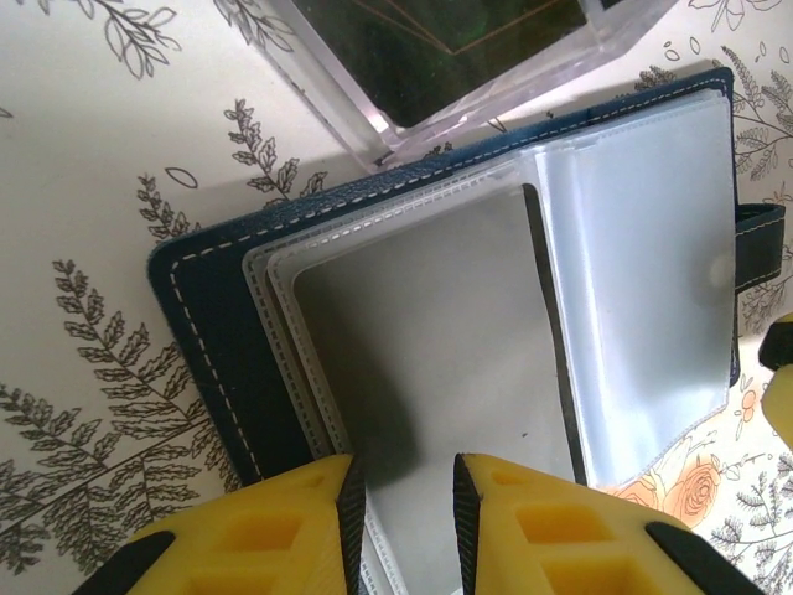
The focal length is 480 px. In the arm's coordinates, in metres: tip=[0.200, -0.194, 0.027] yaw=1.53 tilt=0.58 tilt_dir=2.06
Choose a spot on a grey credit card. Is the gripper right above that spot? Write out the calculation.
Grey credit card: at (433, 335)
Going straight down, the gripper lands at: (396, 463)
Offset right in the picture ≈ 0.008 m
Offset up in the picture ≈ 0.026 m
Picture right, in the arm's axes = (cos(yaw), sin(yaw)) = (cos(1.53), sin(1.53)) = (0.041, 0.999)
Picture up, in the arm's axes = (-sin(yaw), cos(yaw)) = (-0.999, 0.041)
Move = offset right * picture right + offset up * picture up = 0.008 * (0.041, 0.999) + 0.026 * (-0.999, 0.041) = (-0.026, 0.009) m
New position = tip + move = (0.200, -0.194) + (-0.026, 0.009) = (0.174, -0.185) m
Length of the move = sqrt((-0.026)^2 + 0.009^2) = 0.028 m
Lined up (within 0.02 m)? 0.028 >= 0.02, so no
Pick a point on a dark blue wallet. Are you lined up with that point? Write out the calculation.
Dark blue wallet: at (222, 309)
Going straight down, the gripper lands at: (396, 463)
Offset right in the picture ≈ -0.031 m
Offset up in the picture ≈ 0.035 m
Picture right, in the arm's axes = (cos(yaw), sin(yaw)) = (cos(1.53), sin(1.53)) = (0.041, 0.999)
Picture up, in the arm's axes = (-sin(yaw), cos(yaw)) = (-0.999, 0.041)
Move = offset right * picture right + offset up * picture up = -0.031 * (0.041, 0.999) + 0.035 * (-0.999, 0.041) = (-0.036, -0.030) m
New position = tip + move = (0.200, -0.194) + (-0.036, -0.030) = (0.164, -0.224) m
Length of the move = sqrt((-0.036)^2 + (-0.030)^2) = 0.047 m
Lined up (within 0.02 m)? 0.047 >= 0.02, so no
